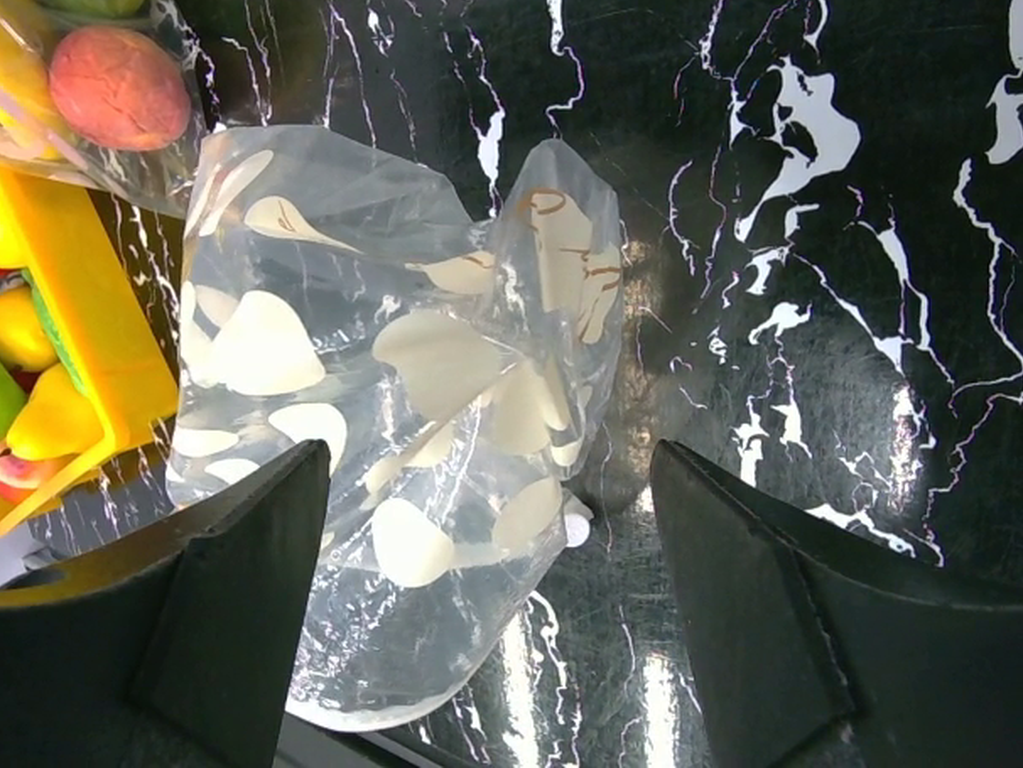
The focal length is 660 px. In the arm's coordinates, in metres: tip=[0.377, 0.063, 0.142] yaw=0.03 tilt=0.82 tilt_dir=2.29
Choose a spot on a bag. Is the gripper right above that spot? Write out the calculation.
Bag: at (405, 466)
Going straight down, the gripper lands at: (556, 417)
Error right in the image ~ -0.031 m
Error up in the image ~ -0.013 m
Image right, in the arm's axes = (cos(yaw), sin(yaw)) = (cos(0.03), sin(0.03)) = (1.000, 0.030)
Image up, in the arm's axes = (-sin(yaw), cos(yaw)) = (-0.030, 1.000)
Move = error right * image right + error up * image up = -0.031 * (1.000, 0.030) + (-0.013) * (-0.030, 1.000) = (-0.031, -0.014) m
Goal = tip + move = (0.377, 0.063) + (-0.031, -0.014) = (0.346, 0.049) m
Distance to move = sqrt((-0.031)**2 + (-0.014)**2) = 0.034 m
Lined up (within 0.02 m)? 0.034 >= 0.02, so no
